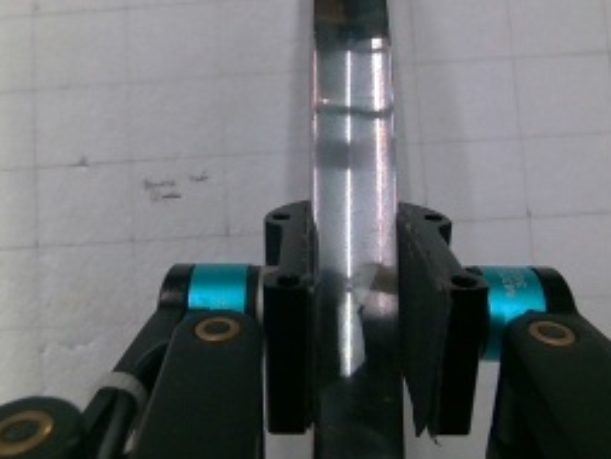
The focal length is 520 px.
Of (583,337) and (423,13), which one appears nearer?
(583,337)

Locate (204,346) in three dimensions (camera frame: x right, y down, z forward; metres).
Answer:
(-0.012, 0.014, 0.065)

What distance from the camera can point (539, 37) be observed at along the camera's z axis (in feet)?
0.419

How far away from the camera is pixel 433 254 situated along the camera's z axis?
78 millimetres

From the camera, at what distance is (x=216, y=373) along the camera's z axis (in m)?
0.060

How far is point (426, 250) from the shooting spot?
0.080m

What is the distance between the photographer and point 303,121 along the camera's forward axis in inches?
4.99

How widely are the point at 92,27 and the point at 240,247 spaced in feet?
0.218

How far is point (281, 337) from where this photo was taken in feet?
0.236

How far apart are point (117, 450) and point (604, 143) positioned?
124mm

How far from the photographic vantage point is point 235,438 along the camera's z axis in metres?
0.050

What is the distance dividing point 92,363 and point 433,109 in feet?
0.334

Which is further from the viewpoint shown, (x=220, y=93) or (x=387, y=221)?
(x=220, y=93)

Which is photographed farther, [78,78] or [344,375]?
[78,78]

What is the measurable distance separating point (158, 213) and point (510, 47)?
0.312 ft

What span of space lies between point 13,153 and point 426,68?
0.340ft

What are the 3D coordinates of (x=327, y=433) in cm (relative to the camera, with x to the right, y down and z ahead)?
(0.3, 3.3, 8.5)

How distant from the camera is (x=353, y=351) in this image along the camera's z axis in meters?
0.087

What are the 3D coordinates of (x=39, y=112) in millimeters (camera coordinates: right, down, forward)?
(-66, -29, 127)

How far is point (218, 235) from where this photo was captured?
12.5 centimetres

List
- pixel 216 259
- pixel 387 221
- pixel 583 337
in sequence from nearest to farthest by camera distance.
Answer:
pixel 583 337 → pixel 387 221 → pixel 216 259

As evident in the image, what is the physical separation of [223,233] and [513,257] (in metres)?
0.069

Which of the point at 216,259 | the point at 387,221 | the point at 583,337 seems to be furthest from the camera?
the point at 216,259
